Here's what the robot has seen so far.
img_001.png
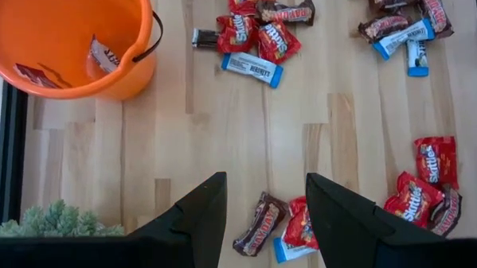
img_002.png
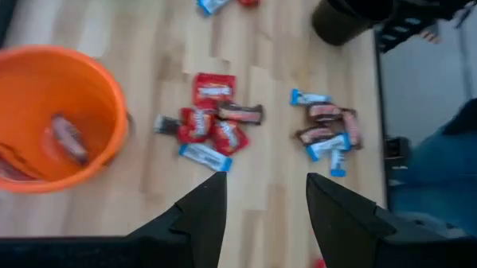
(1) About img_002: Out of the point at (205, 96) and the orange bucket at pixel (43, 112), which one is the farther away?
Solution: The point at (205, 96) lies farther out.
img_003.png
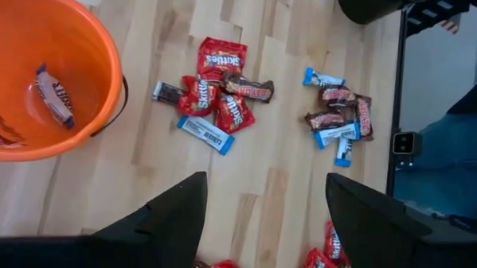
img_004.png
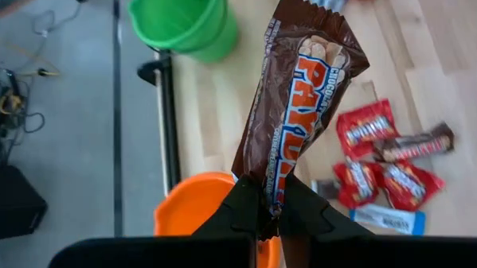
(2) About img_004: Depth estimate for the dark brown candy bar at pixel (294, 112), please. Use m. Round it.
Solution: 0.08 metres, roughly.
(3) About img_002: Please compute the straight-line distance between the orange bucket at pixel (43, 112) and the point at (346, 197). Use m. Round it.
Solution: Roughly 0.43 metres.
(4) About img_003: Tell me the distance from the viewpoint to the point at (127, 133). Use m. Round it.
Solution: That's 0.39 metres.
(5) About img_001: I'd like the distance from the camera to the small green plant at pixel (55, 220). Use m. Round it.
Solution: It's roughly 0.29 metres from the lens.
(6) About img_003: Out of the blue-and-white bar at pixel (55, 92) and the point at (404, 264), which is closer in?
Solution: I'd say the point at (404, 264).
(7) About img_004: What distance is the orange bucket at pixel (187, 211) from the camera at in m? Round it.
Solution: It's 0.37 metres away.
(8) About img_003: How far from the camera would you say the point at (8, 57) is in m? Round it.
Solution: Approximately 0.30 metres.
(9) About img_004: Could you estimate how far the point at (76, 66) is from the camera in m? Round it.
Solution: Maybe 2.11 metres.
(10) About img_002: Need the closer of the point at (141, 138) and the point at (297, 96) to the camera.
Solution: The point at (141, 138) is in front.
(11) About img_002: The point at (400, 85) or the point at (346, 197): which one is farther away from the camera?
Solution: It's the point at (400, 85).
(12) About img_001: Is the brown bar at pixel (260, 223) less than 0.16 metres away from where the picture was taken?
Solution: no
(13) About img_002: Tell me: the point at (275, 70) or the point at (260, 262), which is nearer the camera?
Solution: The point at (260, 262).
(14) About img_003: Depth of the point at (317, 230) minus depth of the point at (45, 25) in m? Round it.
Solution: The point at (317, 230) sits 0.18 metres further back.
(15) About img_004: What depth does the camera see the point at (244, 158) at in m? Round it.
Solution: Around 0.10 metres.
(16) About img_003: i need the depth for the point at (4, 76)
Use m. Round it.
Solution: About 0.31 metres.
